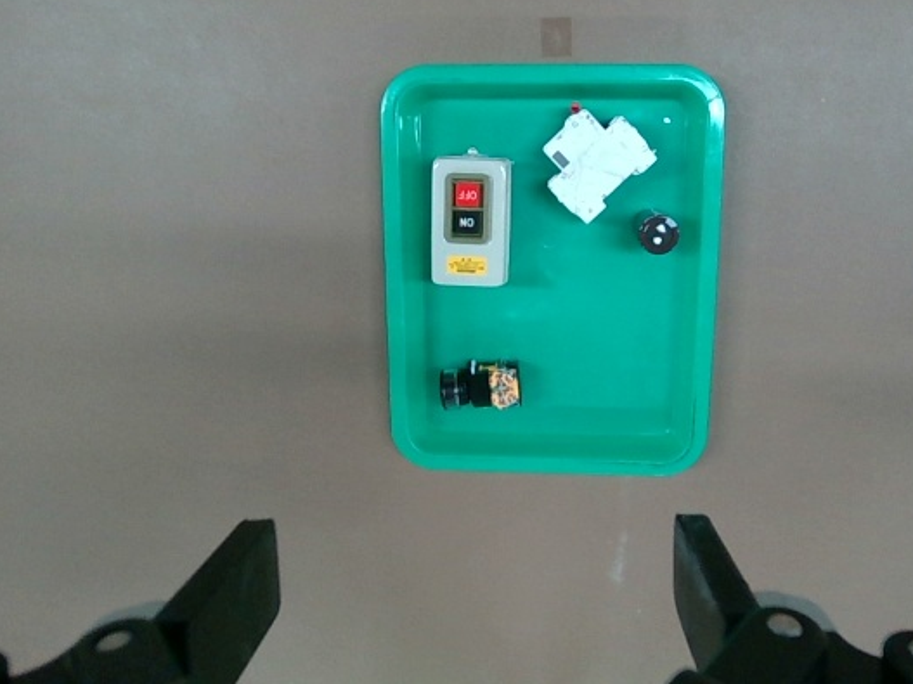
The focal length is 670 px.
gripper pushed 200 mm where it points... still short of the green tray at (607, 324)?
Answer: Yes.
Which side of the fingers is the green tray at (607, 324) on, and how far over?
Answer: 82 mm to the right.
